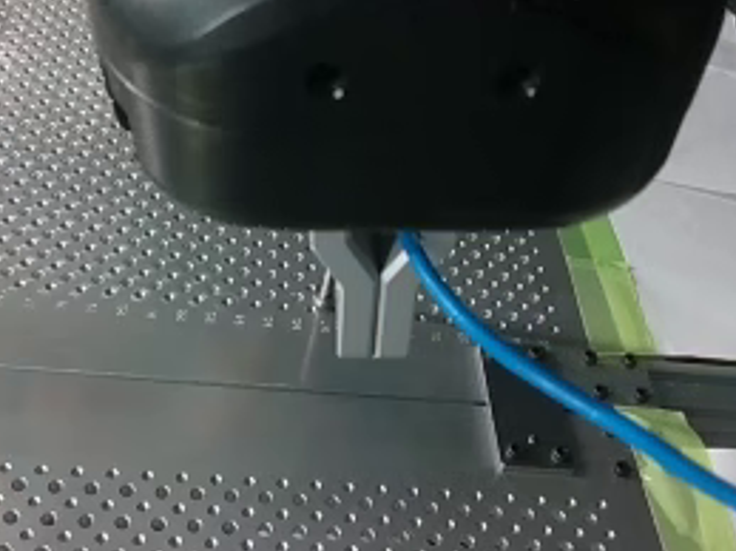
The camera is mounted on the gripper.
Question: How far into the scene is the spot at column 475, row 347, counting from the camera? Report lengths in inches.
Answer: That's 24.2 in.

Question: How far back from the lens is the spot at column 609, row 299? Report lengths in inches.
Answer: Looks like 26.6 in.

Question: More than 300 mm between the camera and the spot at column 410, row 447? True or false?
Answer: true

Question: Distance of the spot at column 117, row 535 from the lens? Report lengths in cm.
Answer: About 46.8 cm.

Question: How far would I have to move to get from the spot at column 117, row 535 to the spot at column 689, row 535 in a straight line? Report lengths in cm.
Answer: 34.4 cm

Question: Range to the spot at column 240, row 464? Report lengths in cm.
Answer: The spot at column 240, row 464 sits about 51.4 cm away.

